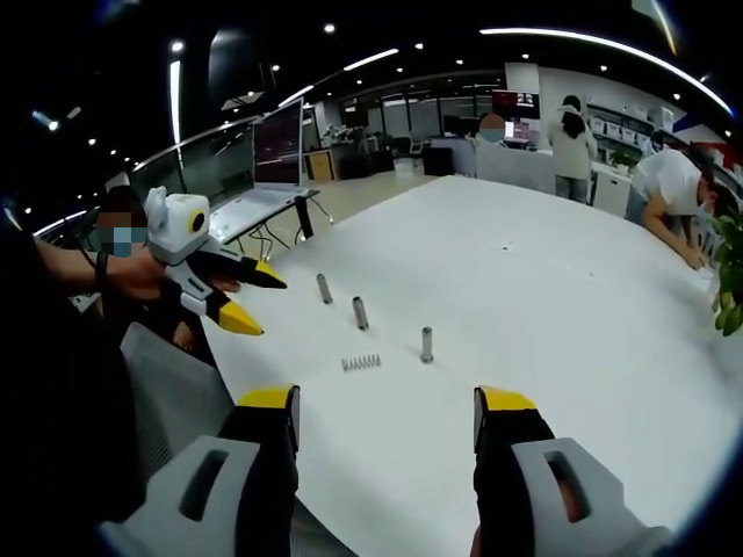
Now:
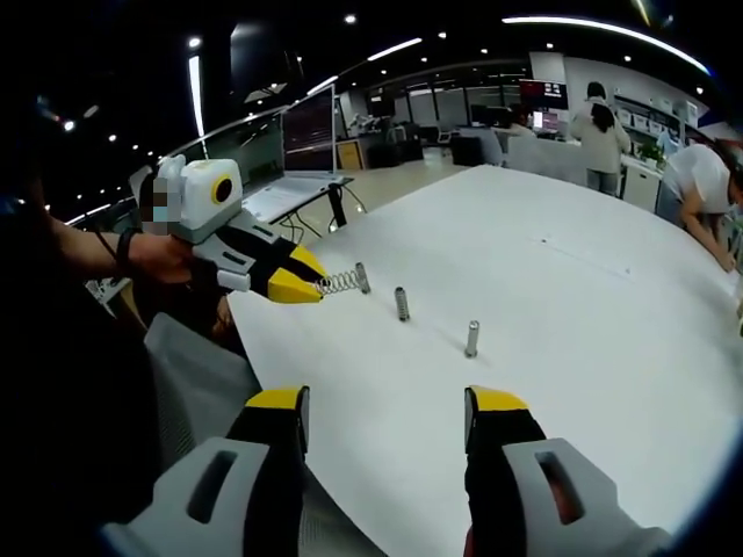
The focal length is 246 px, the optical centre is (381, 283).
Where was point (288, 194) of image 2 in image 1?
[257, 206]
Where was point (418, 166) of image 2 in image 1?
[389, 177]
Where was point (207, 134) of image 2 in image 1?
[183, 141]
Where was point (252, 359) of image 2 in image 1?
[221, 368]
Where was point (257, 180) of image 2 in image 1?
[229, 191]
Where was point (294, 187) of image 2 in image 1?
[263, 199]
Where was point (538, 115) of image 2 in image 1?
[509, 125]
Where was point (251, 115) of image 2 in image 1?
[226, 123]
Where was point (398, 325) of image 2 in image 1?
[357, 334]
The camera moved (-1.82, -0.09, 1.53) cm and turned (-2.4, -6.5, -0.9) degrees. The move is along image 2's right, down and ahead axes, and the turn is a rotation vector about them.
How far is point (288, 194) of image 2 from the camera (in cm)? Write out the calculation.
Same point in image 1: (257, 206)
Lens distortion: too large to triangulate
Depth ≈ 56.7 cm
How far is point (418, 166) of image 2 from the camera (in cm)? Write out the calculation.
Same point in image 1: (389, 177)
Lens distortion: too large to triangulate
Depth ≈ 440.9 cm
